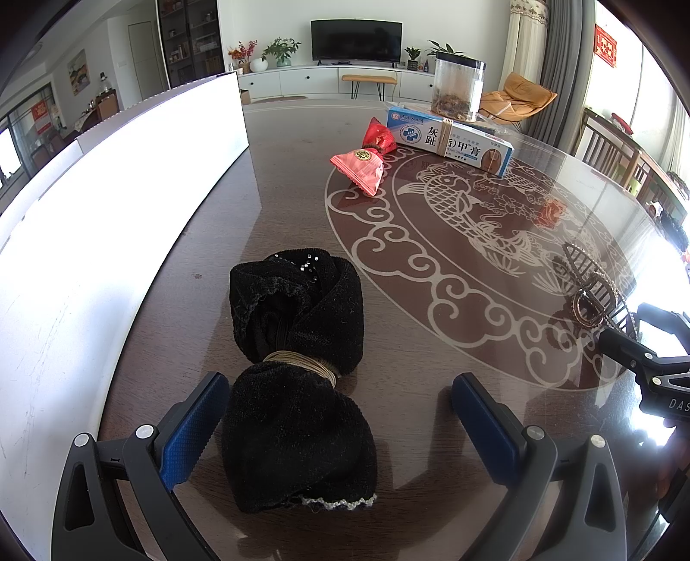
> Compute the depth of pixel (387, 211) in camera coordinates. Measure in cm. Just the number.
19.0
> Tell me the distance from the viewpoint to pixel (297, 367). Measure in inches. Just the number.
3.3
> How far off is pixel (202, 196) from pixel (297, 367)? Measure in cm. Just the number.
19.7
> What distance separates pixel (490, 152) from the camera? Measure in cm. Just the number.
22.2
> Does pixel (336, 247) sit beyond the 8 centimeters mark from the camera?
Yes.
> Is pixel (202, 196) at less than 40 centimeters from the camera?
Yes.
